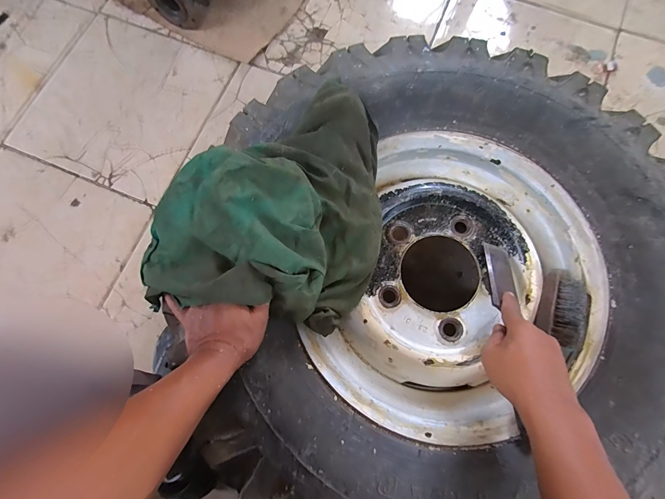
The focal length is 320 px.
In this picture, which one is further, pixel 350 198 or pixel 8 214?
pixel 8 214

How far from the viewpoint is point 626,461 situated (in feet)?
1.199

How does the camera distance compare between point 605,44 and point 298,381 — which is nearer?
point 298,381

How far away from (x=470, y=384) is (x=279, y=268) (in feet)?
1.065

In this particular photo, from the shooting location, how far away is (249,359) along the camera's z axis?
381 mm

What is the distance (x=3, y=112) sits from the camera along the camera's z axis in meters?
0.715

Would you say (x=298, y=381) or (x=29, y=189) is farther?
(x=29, y=189)

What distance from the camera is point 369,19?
78.9 centimetres

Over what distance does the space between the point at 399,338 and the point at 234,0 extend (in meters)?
0.892

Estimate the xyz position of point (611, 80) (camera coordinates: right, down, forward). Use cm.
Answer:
(63.6, -38.4, 74.0)

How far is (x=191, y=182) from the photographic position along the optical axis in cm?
38.7

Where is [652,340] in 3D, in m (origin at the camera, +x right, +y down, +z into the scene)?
(0.398, 0.113, 0.402)

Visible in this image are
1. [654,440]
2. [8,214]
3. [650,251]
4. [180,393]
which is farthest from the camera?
[8,214]

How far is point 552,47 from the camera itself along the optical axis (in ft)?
2.491

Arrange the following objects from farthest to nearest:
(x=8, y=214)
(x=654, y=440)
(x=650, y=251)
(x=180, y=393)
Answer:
1. (x=8, y=214)
2. (x=650, y=251)
3. (x=654, y=440)
4. (x=180, y=393)

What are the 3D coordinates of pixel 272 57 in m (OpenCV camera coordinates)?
(-0.144, -0.460, 0.765)

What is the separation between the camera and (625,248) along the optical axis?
0.445m

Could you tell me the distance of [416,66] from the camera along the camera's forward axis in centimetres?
49.7

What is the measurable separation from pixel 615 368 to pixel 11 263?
41.34 inches

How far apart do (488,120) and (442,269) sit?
0.922 ft

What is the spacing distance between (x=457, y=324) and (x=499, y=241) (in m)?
0.143

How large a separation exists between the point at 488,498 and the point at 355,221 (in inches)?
14.06

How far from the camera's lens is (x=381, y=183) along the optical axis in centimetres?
53.5
